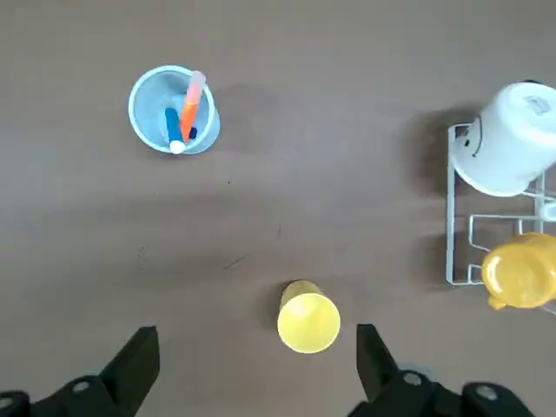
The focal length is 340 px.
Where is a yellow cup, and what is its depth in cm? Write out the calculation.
Location: (309, 322)
Edge pixels: (279, 312), (340, 323)
Size in the image = √((340 - 279)² + (323 - 312)²) = 62 px
Physical size ≈ 7.7 cm
Distance from the camera = focal length · physical size / size in the image = 340 · 7.7 / 62 = 42.2 cm
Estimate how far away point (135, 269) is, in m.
0.466
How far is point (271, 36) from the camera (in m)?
0.438
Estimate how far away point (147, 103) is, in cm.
37.2
